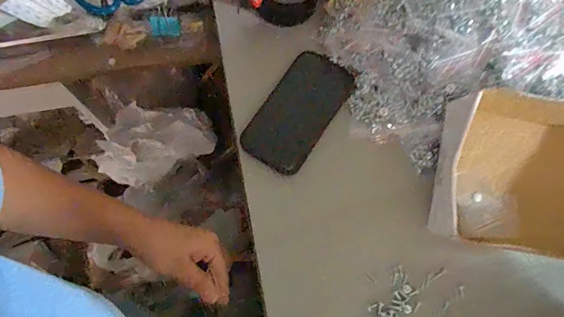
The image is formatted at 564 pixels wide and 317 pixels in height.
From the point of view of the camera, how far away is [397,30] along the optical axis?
0.454m

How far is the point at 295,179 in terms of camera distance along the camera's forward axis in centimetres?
45.9

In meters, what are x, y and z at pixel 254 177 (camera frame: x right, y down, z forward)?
(-0.033, 0.022, 0.449)

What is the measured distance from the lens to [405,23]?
44.9 centimetres

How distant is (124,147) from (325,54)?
1.582 ft

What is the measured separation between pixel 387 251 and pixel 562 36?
0.329 m

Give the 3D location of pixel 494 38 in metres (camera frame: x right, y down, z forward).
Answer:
(0.240, -0.135, 0.421)

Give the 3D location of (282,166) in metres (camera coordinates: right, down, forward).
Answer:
(0.000, 0.010, 0.460)

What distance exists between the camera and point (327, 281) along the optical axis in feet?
1.364

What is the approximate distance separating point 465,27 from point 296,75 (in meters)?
0.201

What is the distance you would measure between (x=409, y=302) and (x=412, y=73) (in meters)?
0.262

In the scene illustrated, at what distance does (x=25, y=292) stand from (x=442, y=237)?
392 mm

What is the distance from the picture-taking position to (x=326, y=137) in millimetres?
467

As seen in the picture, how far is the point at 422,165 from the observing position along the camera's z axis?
1.480 feet

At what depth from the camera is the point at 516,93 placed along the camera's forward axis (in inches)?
15.12

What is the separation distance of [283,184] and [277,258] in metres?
0.088

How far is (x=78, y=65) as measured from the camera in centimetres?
58.9

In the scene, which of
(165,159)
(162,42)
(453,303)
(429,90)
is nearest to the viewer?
(453,303)

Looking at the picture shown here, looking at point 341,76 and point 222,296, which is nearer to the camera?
point 222,296

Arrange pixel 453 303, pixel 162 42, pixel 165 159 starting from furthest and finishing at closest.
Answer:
pixel 165 159, pixel 162 42, pixel 453 303

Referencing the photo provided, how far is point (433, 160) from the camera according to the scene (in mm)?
451

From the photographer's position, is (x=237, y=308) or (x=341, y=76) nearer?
(x=237, y=308)

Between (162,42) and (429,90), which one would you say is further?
(162,42)
